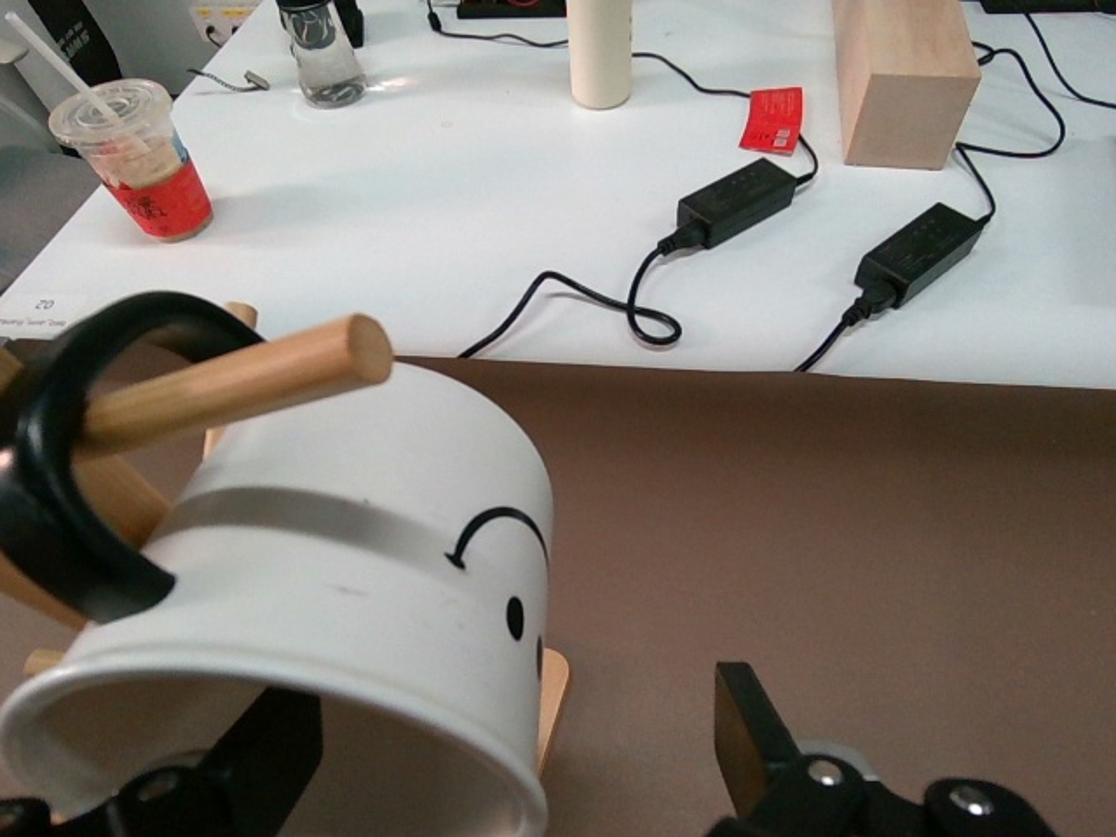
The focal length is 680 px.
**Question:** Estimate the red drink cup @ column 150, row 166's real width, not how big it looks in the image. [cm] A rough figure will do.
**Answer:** around 8cm

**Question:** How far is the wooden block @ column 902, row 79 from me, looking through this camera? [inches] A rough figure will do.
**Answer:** around 24in

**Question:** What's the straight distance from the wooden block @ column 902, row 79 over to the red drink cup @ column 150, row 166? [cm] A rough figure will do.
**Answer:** around 68cm

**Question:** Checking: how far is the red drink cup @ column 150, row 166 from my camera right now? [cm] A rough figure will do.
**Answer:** around 59cm

